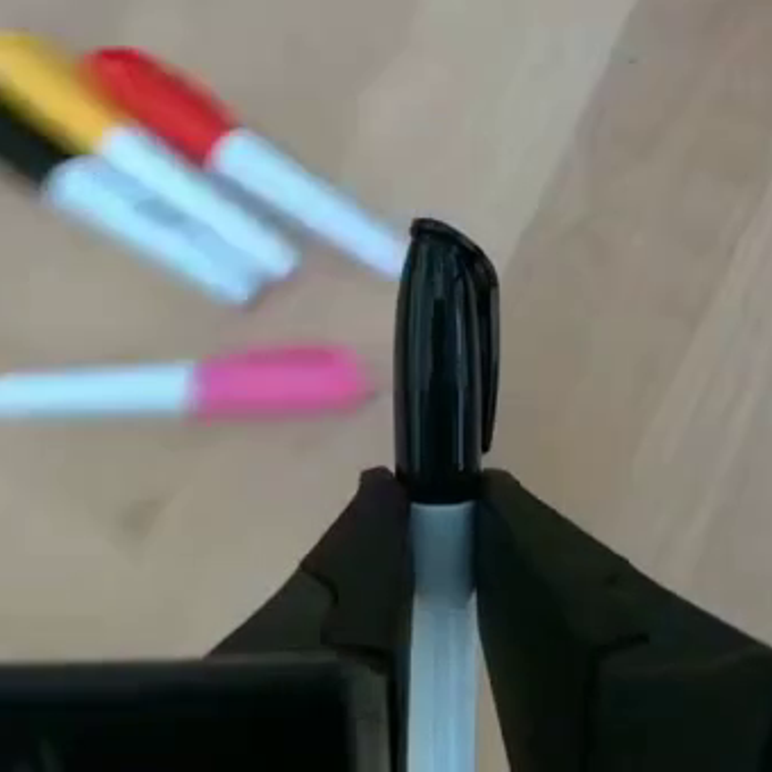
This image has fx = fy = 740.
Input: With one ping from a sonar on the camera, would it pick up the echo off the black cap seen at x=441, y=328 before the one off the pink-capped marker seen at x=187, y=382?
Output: yes
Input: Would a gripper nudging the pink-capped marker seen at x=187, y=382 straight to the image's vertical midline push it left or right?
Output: right
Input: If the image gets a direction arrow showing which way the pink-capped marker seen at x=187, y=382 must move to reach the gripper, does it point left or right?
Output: right
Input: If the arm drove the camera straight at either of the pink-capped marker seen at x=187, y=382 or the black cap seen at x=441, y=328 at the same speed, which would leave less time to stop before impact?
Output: the black cap
